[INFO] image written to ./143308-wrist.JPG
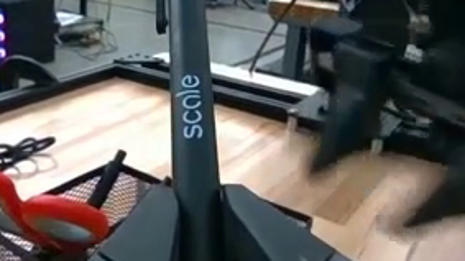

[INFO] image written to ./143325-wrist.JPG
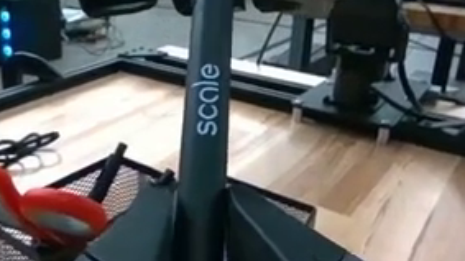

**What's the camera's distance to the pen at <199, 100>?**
11 cm.

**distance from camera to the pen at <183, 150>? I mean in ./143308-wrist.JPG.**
11 cm.

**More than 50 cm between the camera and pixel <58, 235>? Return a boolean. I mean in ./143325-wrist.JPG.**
False

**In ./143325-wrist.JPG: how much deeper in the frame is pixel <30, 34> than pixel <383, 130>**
303 cm.

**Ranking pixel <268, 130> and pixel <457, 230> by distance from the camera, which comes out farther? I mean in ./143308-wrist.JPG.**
Pixel <268, 130>.

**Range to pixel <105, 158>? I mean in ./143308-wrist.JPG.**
58 cm.

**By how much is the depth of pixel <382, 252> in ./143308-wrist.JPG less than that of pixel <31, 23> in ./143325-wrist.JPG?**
319 cm.

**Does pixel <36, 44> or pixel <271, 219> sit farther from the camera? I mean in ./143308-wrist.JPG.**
Pixel <36, 44>.

